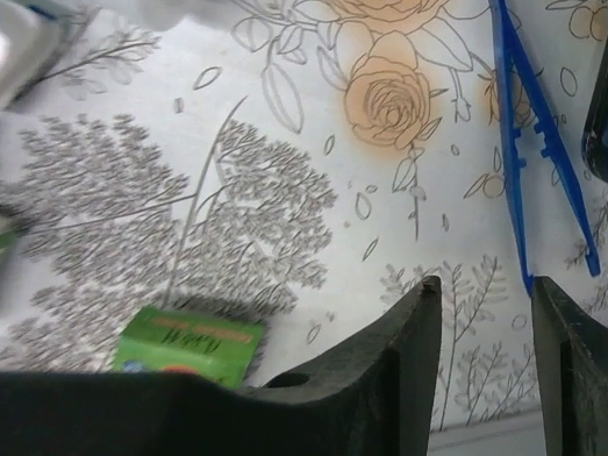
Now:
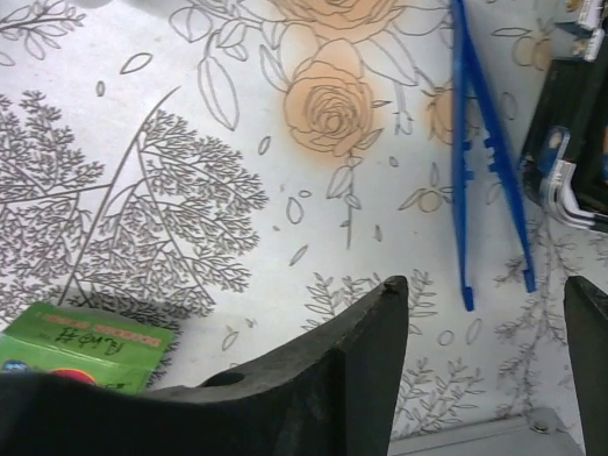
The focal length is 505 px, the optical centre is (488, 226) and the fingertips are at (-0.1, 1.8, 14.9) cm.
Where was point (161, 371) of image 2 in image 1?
[254, 365]
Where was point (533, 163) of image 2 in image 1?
[597, 140]
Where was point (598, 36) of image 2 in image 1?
out of view
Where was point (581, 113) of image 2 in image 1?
out of view
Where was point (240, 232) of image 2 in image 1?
[314, 230]
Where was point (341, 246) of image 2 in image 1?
[409, 237]
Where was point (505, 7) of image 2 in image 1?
out of view
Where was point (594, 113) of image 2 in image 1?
out of view
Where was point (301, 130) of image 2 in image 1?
[363, 127]
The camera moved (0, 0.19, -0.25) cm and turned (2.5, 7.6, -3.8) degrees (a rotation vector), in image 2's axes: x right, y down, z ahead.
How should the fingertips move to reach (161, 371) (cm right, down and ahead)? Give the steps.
In image 1: (254, 365)
Lens distortion: small, but the point shifts too little to triangulate reliably
Depth by eye: about 16.1 cm
Right of the camera: about -10.6 cm
Down from the camera: about 4.7 cm
Offset = (right, down, depth) - fingertips = (-10.6, 4.7, 16.1) - (-0.1, 1.8, 14.9) = (-10.5, 2.9, 1.2) cm
Between the fingers? no
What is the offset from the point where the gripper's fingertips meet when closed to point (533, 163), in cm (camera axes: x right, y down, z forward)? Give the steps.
In image 1: (597, 140)
Lens distortion: small
Corrected for the turn = (597, 140) rotated by (-2.5, -7.6, 3.8) degrees = (533, 169)
Parallax in y = 169 - 163 = 6 px, too small to triangulate
Depth by eye: about 15.7 cm
Right of the camera = (x - centre x) * depth / focal length = (533 - 488) * 15.7 / 505 = 1.4 cm
Down from the camera = (y - centre y) * depth / focal length = (163 - 226) * 15.7 / 505 = -2.0 cm
Offset = (right, down, depth) - fingertips = (1.4, -2.0, 15.7) - (-0.1, 1.8, 14.9) = (1.5, -3.8, 0.8) cm
Between the fingers? no
